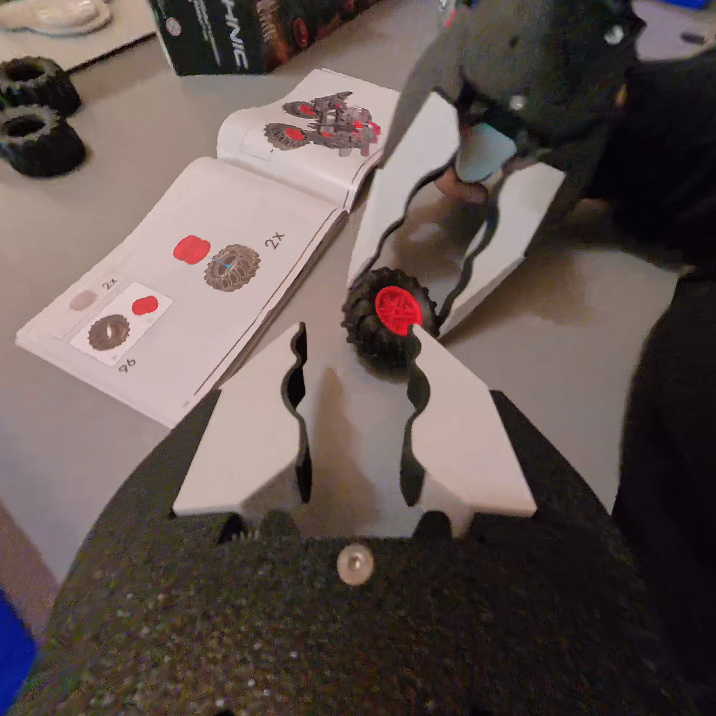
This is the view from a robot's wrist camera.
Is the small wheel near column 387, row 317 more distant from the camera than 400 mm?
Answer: no
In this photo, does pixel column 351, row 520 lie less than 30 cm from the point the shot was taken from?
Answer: yes
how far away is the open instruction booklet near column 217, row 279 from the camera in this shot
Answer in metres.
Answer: about 0.204 m
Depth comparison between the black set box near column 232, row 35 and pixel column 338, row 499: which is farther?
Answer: the black set box near column 232, row 35
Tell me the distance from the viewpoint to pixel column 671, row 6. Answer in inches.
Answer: about 18.0 in
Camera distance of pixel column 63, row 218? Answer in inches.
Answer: about 8.8 in
